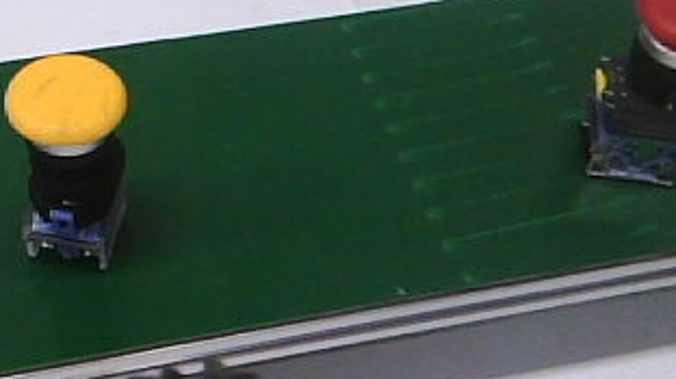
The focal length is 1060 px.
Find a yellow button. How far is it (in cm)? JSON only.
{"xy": [68, 98], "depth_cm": 32.3}
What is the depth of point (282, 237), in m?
0.385
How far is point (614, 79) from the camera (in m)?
0.391
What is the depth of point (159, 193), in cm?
39.7
